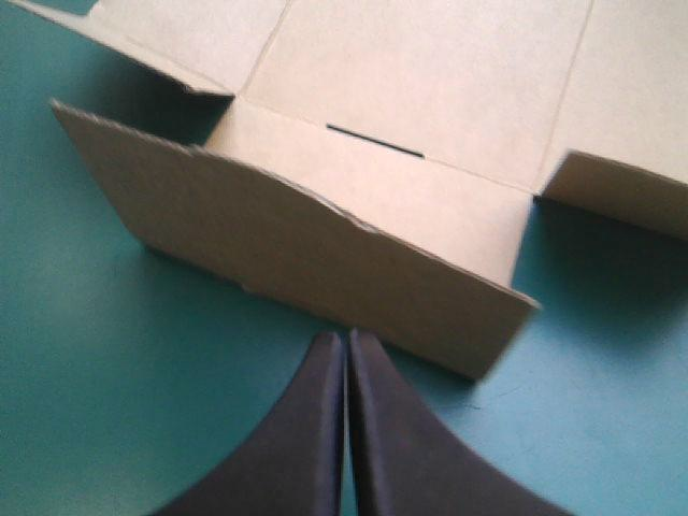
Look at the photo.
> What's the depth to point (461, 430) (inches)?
8.7 inches
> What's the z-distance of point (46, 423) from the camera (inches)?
9.0 inches
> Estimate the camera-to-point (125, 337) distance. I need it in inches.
9.6 inches
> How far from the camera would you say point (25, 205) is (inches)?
10.9 inches
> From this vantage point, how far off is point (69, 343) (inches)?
9.6 inches
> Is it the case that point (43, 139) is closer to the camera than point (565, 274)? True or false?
false
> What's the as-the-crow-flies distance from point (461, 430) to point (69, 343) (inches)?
7.0 inches
